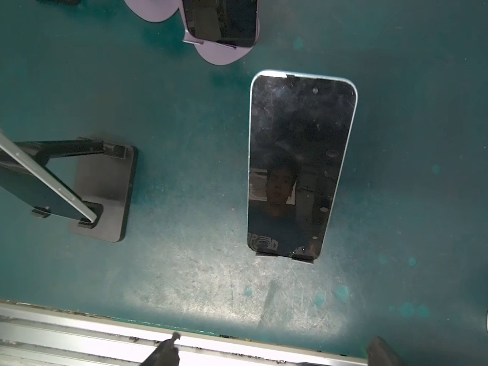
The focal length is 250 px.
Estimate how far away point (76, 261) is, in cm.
31.6
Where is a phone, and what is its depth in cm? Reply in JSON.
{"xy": [303, 107], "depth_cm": 16.5}
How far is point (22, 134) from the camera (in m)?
0.32
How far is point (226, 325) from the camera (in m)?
0.30
